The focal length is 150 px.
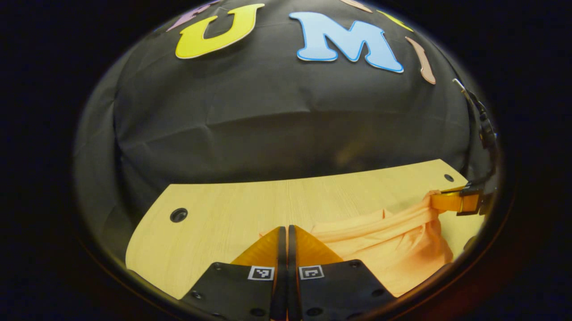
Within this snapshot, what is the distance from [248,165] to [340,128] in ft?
0.893

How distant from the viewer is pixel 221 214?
26.7cm

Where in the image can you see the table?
[232, 209]

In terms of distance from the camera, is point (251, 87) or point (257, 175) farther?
point (257, 175)

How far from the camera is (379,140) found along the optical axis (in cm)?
35.1

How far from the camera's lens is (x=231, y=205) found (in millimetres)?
294

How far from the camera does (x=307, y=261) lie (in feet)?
0.246

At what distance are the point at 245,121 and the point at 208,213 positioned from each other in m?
0.266

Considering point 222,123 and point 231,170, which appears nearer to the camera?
point 222,123

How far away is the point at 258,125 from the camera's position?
1.106ft

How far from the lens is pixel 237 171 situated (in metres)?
0.401

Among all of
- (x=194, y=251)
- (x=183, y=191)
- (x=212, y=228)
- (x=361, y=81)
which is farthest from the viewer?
(x=183, y=191)

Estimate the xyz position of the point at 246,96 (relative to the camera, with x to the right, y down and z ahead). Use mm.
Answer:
(-98, -191, 303)

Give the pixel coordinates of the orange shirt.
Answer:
(393, 243)

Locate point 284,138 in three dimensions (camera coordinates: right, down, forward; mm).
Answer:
(-3, -74, 352)

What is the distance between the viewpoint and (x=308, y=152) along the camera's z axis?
370 millimetres

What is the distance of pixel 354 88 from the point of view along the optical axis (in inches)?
11.12

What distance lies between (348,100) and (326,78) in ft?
0.277

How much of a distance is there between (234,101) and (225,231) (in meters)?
0.334
